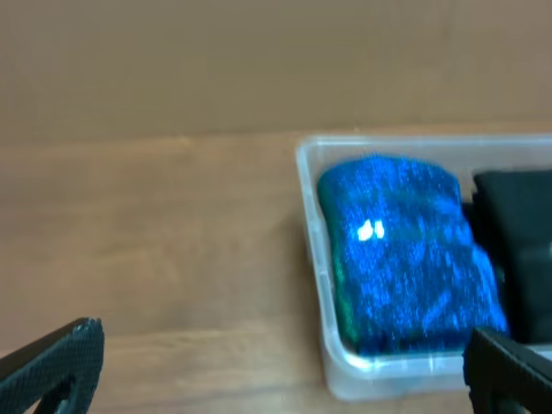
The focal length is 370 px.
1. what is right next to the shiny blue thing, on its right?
a black item
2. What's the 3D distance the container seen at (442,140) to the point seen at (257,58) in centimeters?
32.3 centimeters
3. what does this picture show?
a clear plastic container holding a shiny blue bundle and something black sits on a wooden surface, with dark gripper fingers at the bottom edges.
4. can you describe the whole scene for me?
a see-through plastic bin sits on the right side of a light wood surface, with a shiny blue item and a black item inside. the left side of the surface is empty, and a plain tan wall runs along the back. two dark gripper fingers poke in from the lower corners.
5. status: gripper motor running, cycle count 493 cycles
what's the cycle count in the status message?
the cycle count is 493 cycles.
